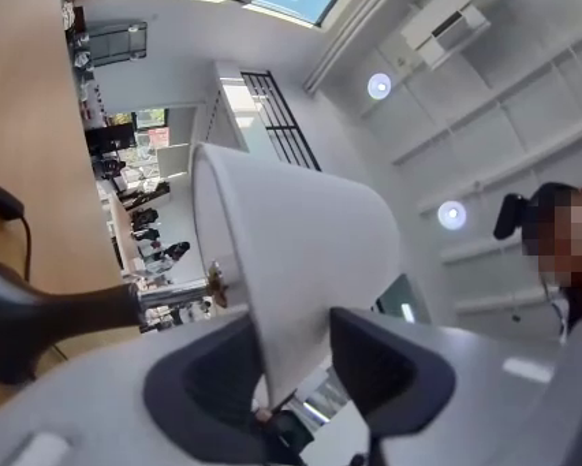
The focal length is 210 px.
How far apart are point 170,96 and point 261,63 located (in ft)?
6.50

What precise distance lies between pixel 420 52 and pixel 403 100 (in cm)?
124.7

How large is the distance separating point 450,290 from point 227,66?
22.776 feet

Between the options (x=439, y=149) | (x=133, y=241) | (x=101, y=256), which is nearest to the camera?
(x=101, y=256)

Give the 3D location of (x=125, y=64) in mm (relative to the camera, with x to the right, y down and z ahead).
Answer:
(-2638, -2578, 2063)

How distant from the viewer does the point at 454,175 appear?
3.64 metres

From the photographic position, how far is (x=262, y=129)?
3000 mm

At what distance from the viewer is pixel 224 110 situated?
11.423 ft

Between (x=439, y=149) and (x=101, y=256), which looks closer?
(x=101, y=256)

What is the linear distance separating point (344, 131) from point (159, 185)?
5463 millimetres

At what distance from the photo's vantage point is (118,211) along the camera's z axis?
2029mm

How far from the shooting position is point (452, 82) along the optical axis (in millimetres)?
2850

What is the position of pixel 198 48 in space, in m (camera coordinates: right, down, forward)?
(-1.573, -3.080, 2.495)

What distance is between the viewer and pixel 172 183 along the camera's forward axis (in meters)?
5.75

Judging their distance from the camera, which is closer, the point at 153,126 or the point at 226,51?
the point at 226,51

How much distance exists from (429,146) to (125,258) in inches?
224.68

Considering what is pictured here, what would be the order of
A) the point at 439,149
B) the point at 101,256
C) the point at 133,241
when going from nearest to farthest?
1. the point at 101,256
2. the point at 133,241
3. the point at 439,149

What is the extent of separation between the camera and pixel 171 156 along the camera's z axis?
502.5 centimetres

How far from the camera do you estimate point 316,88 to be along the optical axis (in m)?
4.12

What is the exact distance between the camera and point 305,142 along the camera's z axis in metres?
3.59

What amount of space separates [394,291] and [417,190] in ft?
7.99

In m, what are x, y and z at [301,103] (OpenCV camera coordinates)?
(0.228, -2.808, 3.931)
